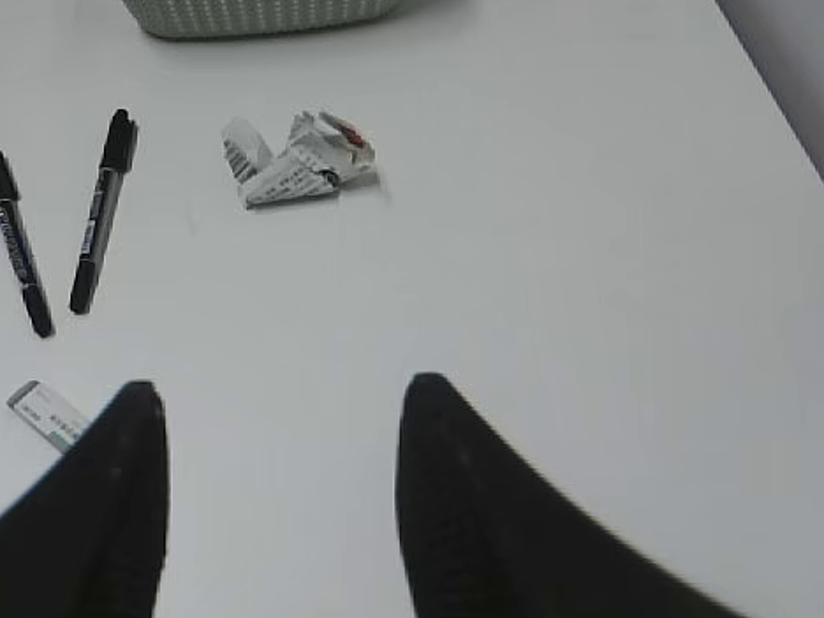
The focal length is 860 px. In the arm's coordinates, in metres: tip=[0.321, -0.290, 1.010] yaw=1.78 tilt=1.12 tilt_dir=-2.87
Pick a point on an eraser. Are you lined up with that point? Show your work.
Eraser: at (48, 414)
Going straight down, the gripper lands: below the picture
Offset right in the picture: about -0.124 m
Offset up in the picture: about 0.130 m
Picture right, in the arm's axes = (cos(yaw), sin(yaw)) = (cos(1.78), sin(1.78)) = (-0.208, 0.978)
Picture up, in the arm's axes = (-sin(yaw), cos(yaw)) = (-0.978, -0.208)
Move = offset right * picture right + offset up * picture up = -0.124 * (-0.208, 0.978) + 0.130 * (-0.978, -0.208) = (-0.101, -0.148) m
Goal = tip + move = (0.321, -0.290) + (-0.101, -0.148) = (0.220, -0.438) m
Distance to move = sqrt((-0.101)^2 + (-0.148)^2) = 0.179 m
Lined up (within 0.02 m)? 0.179 >= 0.02, so no
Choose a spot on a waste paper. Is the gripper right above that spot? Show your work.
Waste paper: at (300, 161)
Going straight down, the gripper lands: below the picture
Offset right in the picture: about -0.012 m
Offset up in the picture: about 0.263 m
Picture right, in the arm's axes = (cos(yaw), sin(yaw)) = (cos(1.78), sin(1.78)) = (-0.208, 0.978)
Picture up, in the arm's axes = (-sin(yaw), cos(yaw)) = (-0.978, -0.208)
Move = offset right * picture right + offset up * picture up = -0.012 * (-0.208, 0.978) + 0.263 * (-0.978, -0.208) = (-0.255, -0.066) m
Goal = tip + move = (0.321, -0.290) + (-0.255, -0.066) = (0.066, -0.356) m
Distance to move = sqrt((-0.255)^2 + (-0.066)^2) = 0.263 m
Lined up (within 0.02 m)? 0.263 >= 0.02, so no
